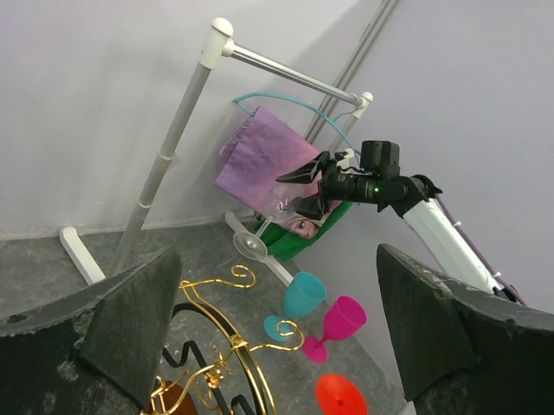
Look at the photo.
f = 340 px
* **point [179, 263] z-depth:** 147 millimeters
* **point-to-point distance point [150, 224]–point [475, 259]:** 757 millimeters
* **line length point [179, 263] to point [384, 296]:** 88 millimeters
